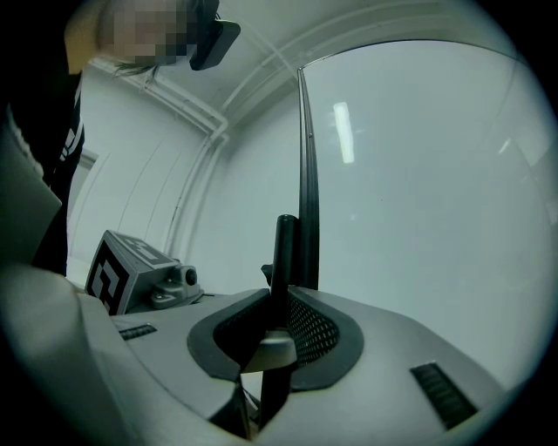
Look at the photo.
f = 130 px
For this image, determine the depth of point x=334, y=288. In inches, please. 17.0 inches
For this image, determine the depth of point x=209, y=133. In inches, please. 53.4 inches
For this image, determine the depth of point x=230, y=140. In inches, please. 65.7 inches
For this image, determine the depth of point x=234, y=256. In inches, please. 36.0 inches
For this image, determine the depth of point x=364, y=291. In inches, please. 14.2 inches
